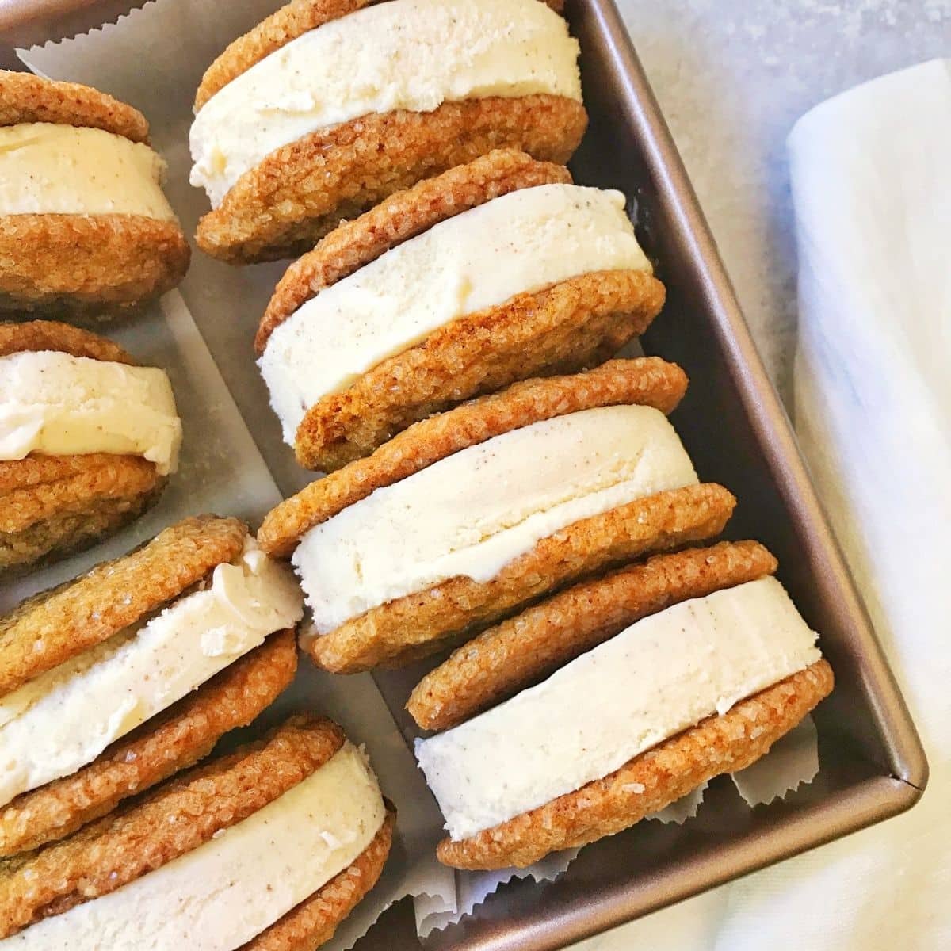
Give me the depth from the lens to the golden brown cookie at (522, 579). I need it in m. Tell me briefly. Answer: 0.225 m from the camera.
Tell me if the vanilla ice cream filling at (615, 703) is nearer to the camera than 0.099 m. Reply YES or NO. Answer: NO
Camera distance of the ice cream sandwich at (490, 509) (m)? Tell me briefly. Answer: About 0.226 m from the camera.
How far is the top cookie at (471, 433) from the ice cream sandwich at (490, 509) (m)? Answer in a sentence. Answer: I'd say 0.013 m.
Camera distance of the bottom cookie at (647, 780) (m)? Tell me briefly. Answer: Estimated at 0.221 m.
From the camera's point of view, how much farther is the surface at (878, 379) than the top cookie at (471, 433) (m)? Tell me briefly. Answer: Approximately 0.044 m.
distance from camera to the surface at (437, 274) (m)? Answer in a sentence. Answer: Its depth is about 0.231 m.
